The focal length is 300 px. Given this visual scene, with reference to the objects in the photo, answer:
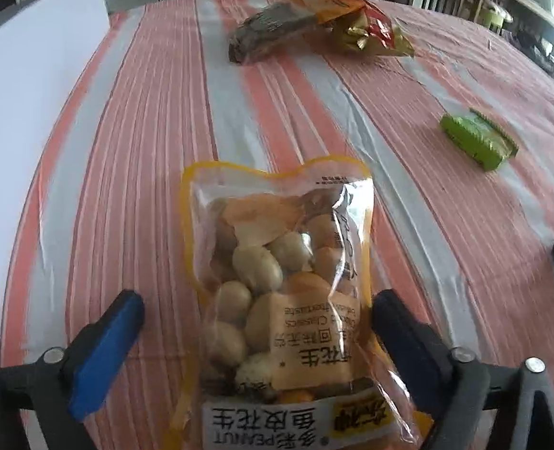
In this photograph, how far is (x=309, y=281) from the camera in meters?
0.097

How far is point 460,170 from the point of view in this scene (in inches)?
6.56

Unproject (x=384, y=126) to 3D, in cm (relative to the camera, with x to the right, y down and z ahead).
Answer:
(7.4, -6.6, 18.4)

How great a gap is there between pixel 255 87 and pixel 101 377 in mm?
202

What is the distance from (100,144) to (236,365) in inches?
6.41

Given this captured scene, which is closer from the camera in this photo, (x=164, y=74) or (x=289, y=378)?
(x=289, y=378)

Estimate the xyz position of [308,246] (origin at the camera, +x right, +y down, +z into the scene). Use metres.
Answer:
(0.012, 0.008, 0.106)

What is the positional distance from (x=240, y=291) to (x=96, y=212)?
9.6 centimetres

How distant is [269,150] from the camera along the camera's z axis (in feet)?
0.537

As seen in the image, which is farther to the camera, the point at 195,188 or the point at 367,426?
the point at 195,188

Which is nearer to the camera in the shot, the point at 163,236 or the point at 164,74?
the point at 163,236

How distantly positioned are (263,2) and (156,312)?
16.89 inches

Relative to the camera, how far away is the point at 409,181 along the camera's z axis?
0.517ft

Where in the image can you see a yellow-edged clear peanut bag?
(281, 313)

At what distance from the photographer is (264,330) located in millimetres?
89

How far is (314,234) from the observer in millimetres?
110

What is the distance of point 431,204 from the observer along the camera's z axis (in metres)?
0.149

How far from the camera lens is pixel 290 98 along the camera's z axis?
0.195 m
